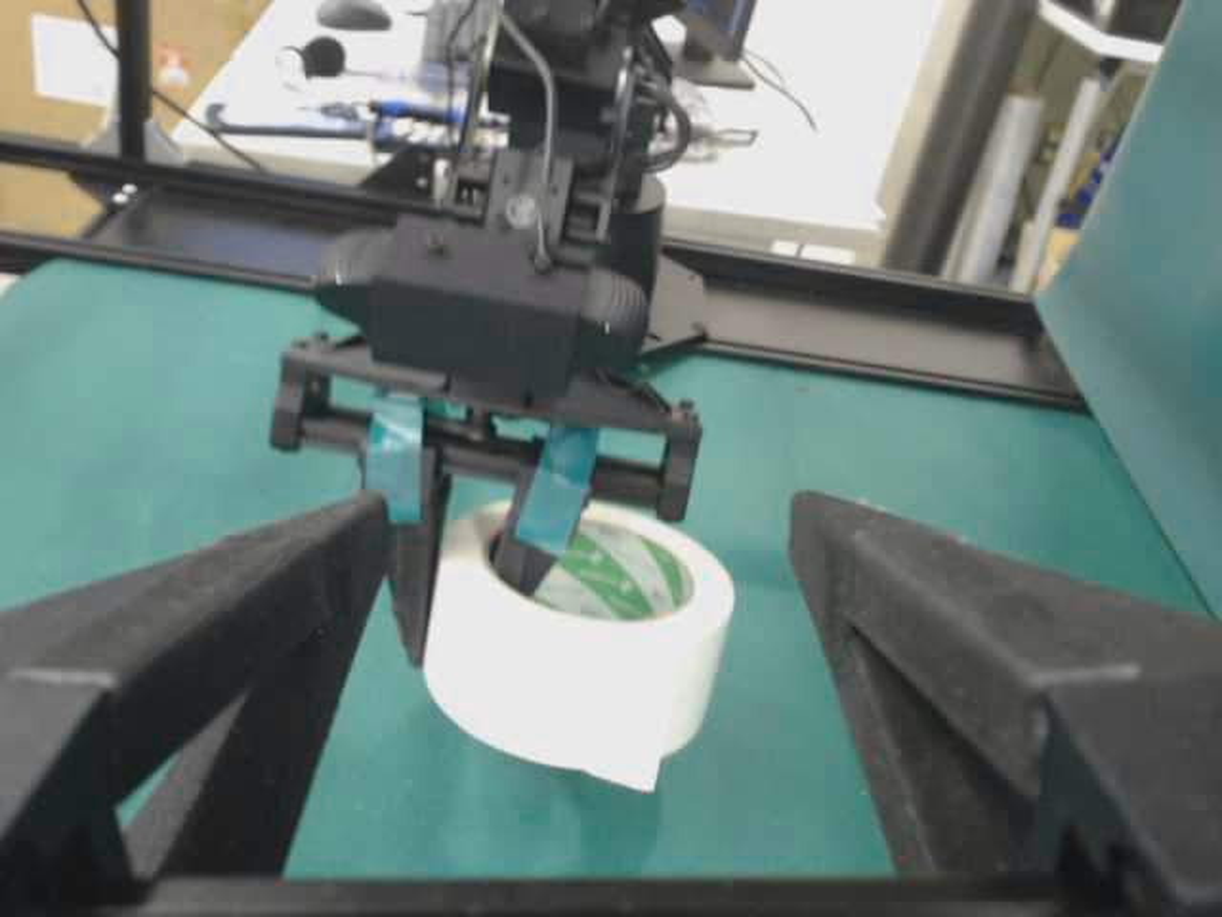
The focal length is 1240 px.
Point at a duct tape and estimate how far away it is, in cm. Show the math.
Pixel: (579, 642)
Edge pixels: (434, 596), (716, 672)
Size in the image = √((716 - 434)² + (672 - 596)²) = 292 px
Actual size ≈ 9.1 cm
Depth = focal length · actual size / size in the image = 1240 · 9.1 / 292 = 38.6 cm
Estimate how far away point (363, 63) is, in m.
1.462
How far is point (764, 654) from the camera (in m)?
0.561
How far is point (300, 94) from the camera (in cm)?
131.7
